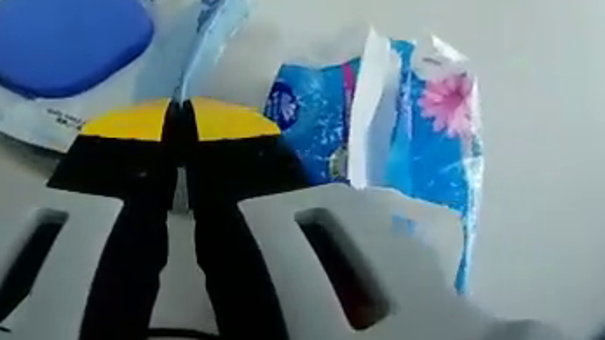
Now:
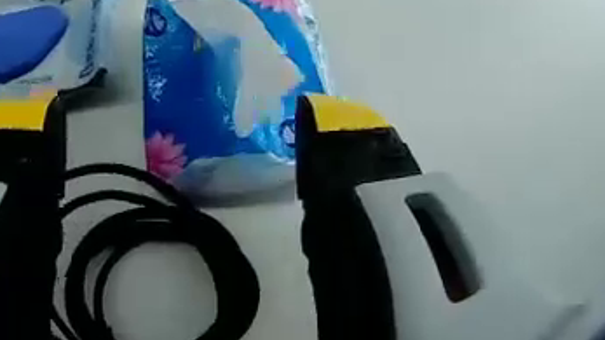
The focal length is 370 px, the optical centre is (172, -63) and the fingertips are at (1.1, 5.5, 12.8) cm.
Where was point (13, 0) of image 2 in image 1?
out of view
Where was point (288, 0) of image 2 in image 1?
[464, 117]
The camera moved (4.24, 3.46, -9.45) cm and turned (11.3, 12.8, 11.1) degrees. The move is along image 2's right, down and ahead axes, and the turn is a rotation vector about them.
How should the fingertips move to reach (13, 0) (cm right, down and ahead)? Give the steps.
In image 1: out of view, so can't triangulate
Estimated depth ≈ 33.0 cm
Right of the camera ≈ -15.4 cm
Down from the camera ≈ 6.2 cm
Offset = (right, down, depth) - fingertips = (-15.4, 6.2, 33.0) - (1.1, 5.5, 12.8) = (-16.5, 0.7, 20.2) cm
Between the fingers? no
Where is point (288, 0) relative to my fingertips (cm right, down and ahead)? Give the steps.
In image 1: (464, 117)
Lens distortion: too large to triangulate
Estimated depth ≈ 22.7 cm
Right of the camera ≈ 7.5 cm
Down from the camera ≈ 4.1 cm
Offset = (right, down, depth) - fingertips = (7.5, 4.1, 22.7) - (1.1, 5.5, 12.8) = (6.4, -1.4, 9.9) cm
Between the fingers? no
